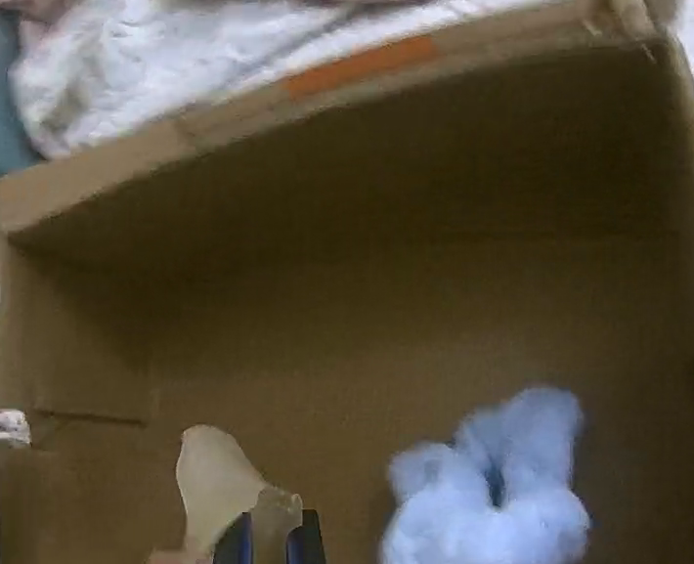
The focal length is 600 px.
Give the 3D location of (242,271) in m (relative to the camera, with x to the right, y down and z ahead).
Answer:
(-0.054, -0.006, 0.311)

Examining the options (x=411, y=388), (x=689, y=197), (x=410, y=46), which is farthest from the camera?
(x=410, y=46)

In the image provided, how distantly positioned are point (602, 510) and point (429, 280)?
0.403 feet

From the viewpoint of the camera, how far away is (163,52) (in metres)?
0.738

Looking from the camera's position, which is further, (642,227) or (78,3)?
(78,3)

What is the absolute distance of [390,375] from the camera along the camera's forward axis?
0.264 meters

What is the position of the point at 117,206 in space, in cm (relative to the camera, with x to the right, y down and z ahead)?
(-9.3, -3.3, 23.4)

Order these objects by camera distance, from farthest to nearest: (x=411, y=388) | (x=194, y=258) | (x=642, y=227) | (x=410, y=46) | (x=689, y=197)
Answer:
(x=410, y=46), (x=194, y=258), (x=411, y=388), (x=642, y=227), (x=689, y=197)

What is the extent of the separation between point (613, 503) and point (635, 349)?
0.061m

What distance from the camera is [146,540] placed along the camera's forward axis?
0.291 meters

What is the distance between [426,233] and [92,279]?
0.172m

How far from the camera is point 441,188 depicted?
0.241 m

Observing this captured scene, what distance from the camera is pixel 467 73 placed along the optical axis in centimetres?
16.8

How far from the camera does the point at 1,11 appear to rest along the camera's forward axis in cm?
61.0

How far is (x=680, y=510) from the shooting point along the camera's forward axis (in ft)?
0.637

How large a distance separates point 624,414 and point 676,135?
0.110m

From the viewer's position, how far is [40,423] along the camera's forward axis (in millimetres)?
249

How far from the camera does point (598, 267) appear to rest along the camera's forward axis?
9.28 inches

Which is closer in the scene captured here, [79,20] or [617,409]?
[617,409]

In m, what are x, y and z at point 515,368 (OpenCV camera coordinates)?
(0.070, 0.034, 0.241)

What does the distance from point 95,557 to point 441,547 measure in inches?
7.43

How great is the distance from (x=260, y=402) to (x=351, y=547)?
0.084m

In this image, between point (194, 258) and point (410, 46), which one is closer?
point (194, 258)
